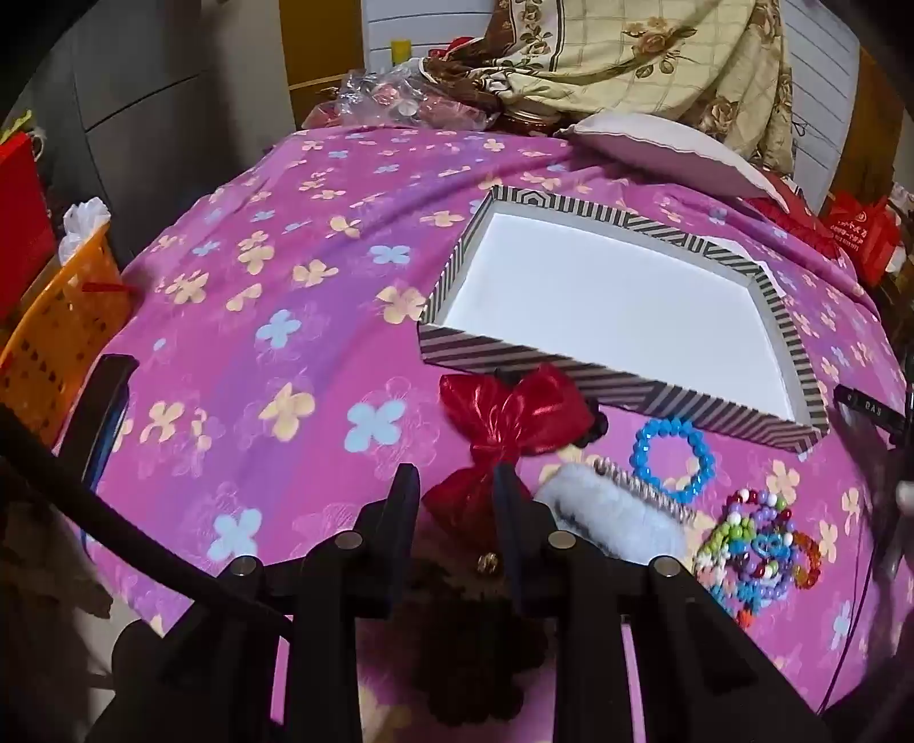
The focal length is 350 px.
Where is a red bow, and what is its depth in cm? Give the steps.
Position in the image: (537, 416)
Opposite edges: (430, 512), (545, 364)
Span in pixels = sqrt((545 - 430)^2 + (512 - 364)^2) = 187 px
Physical span: about 9.9 cm
Distance from the camera = focal length * physical span / span in pixels = 350 * 9.9 / 187 = 18.5 cm
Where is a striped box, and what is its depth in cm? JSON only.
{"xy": [445, 347], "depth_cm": 21.3}
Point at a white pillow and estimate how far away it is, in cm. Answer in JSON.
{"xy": [664, 148], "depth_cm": 37.5}
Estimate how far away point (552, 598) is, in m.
0.06
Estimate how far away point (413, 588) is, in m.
0.15
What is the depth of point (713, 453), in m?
0.19
